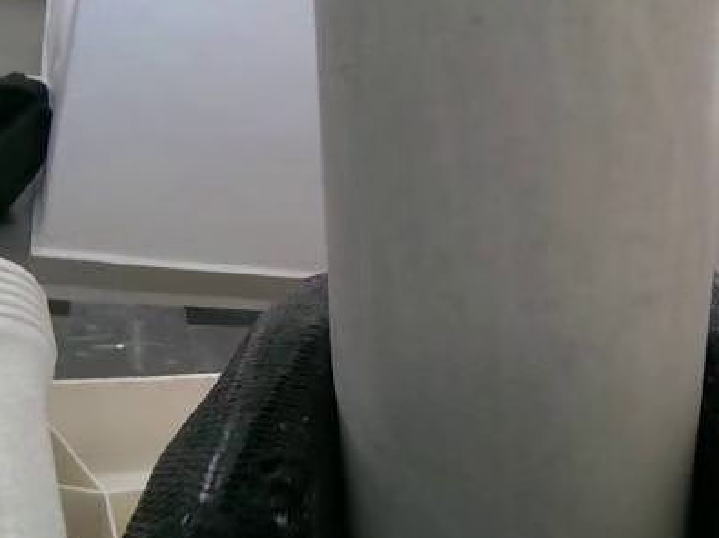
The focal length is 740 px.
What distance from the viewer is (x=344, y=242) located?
0.06m

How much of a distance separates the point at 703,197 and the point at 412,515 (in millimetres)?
37

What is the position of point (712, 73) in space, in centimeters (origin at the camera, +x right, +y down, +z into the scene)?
(2.8, -1.6, 5.5)

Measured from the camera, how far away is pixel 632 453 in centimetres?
6.0

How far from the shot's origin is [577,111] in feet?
0.17

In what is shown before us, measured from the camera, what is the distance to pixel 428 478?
0.06m

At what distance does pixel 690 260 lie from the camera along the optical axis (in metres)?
0.06

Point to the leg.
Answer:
[516,197]

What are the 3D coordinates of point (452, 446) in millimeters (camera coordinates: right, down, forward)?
(8, 15, 61)

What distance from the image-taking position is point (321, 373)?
71mm

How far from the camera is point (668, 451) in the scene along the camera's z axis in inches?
2.43

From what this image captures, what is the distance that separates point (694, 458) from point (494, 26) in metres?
0.04

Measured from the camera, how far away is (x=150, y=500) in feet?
0.21

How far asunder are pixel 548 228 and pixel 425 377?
0.02m
